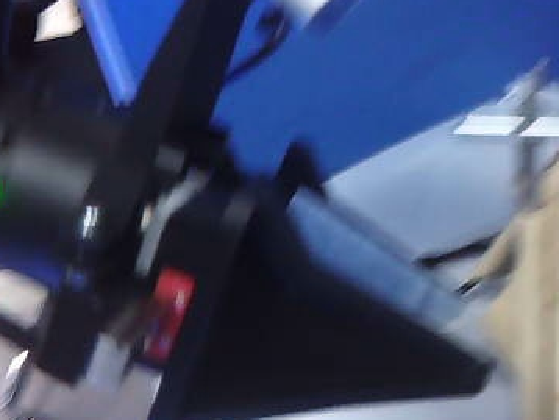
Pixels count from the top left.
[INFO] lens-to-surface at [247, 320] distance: 18.0 cm.
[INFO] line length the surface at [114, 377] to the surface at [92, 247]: 5.5 cm.
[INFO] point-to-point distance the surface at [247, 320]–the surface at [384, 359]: 3.7 cm.
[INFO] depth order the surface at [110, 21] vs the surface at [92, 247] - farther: The surface at [110, 21].
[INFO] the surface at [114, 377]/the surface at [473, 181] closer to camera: The surface at [114, 377].
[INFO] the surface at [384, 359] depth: 18.3 cm.
